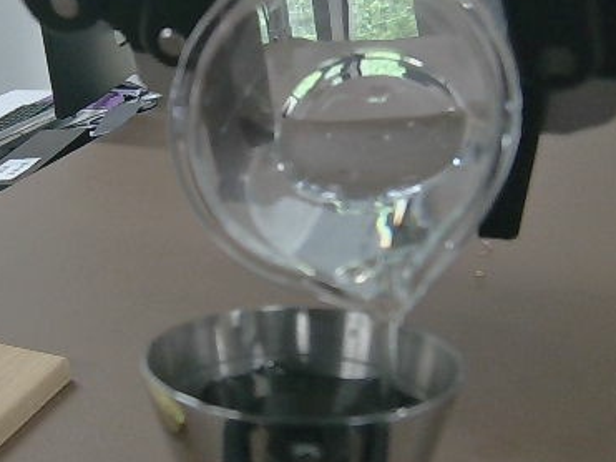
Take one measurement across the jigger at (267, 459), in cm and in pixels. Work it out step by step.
Real size ≈ 3.4 cm
Edge pixels: (176, 459), (429, 459)
Size in pixels = 429 - 176 = 253 px
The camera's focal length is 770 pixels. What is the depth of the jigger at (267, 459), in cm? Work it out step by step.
Distance from the camera = focal length × real size / size in pixels = 770 × 3.4 / 253 = 10.3 cm
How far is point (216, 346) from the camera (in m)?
0.132
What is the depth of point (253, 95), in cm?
12.2
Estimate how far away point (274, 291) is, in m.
0.559
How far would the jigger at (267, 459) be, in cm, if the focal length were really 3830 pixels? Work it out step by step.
Distance from the camera = focal length × real size / size in pixels = 3830 × 3.4 / 253 = 51.5 cm
